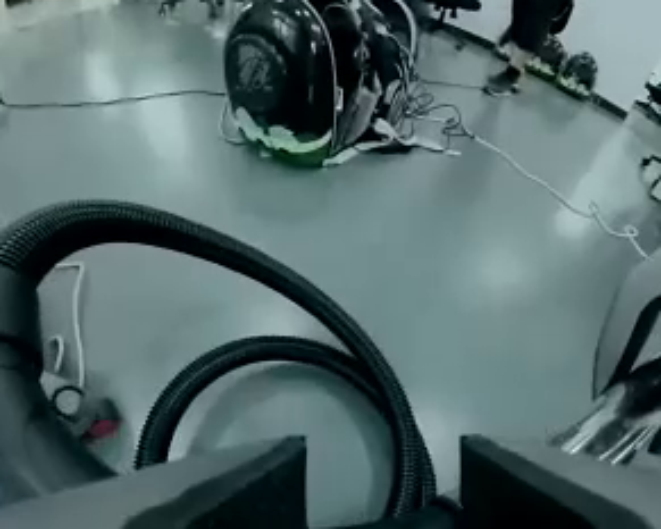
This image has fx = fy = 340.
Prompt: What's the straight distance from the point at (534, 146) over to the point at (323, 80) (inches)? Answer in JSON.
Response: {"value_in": 48.4}

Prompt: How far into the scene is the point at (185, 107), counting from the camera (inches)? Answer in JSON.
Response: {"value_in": 43.7}

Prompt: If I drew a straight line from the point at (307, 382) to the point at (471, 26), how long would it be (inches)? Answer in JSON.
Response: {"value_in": 159.9}

